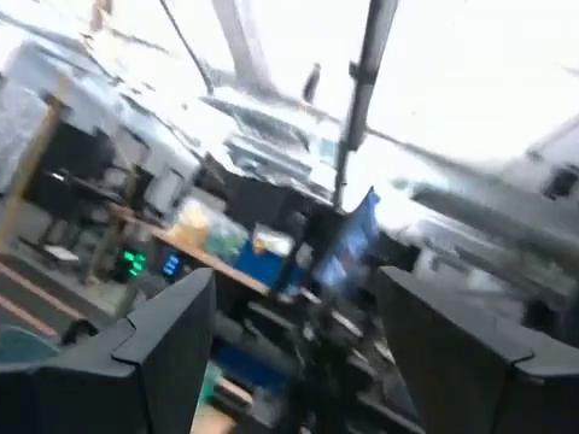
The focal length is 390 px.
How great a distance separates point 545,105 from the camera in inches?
124.22

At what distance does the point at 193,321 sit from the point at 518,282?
457.1 cm

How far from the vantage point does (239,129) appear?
15.767ft

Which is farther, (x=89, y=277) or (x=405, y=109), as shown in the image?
(x=89, y=277)

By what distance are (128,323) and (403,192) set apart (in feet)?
14.017

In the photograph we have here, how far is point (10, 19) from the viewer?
168.75 inches

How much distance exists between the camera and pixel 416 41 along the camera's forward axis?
307.4 cm

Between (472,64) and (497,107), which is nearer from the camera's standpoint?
(472,64)

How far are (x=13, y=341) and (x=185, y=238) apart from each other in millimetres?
2239

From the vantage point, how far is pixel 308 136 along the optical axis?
4.455 meters

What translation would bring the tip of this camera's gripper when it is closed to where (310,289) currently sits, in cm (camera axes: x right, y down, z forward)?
(3.3, 10.1, 54.1)

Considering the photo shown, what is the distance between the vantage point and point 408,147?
416.0cm

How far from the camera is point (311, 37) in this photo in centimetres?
346.8

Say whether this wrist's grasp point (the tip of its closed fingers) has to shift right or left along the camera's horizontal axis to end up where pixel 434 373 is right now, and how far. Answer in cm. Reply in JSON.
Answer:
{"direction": "right", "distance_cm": 2.8}

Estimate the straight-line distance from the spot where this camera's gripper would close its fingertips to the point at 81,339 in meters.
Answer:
0.666

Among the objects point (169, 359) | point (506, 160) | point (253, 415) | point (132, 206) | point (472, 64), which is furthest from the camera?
point (132, 206)

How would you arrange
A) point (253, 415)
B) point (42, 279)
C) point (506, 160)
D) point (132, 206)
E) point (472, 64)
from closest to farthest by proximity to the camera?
point (253, 415), point (472, 64), point (42, 279), point (506, 160), point (132, 206)

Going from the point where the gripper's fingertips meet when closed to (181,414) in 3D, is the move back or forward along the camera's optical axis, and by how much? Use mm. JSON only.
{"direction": "back", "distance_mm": 34}

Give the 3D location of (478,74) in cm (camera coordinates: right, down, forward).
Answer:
(143.4, -109.3, 311.9)

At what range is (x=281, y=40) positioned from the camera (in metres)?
3.608

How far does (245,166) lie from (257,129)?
1.584 ft

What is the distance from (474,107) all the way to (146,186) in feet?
11.628

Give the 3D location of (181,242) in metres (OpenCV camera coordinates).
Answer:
(-0.734, 0.176, 2.593)

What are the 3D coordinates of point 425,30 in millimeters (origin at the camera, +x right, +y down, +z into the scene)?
(989, -1370, 2967)

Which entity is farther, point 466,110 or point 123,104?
point 123,104

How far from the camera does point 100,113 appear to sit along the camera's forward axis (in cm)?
465.0

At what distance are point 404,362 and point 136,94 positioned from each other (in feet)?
17.066
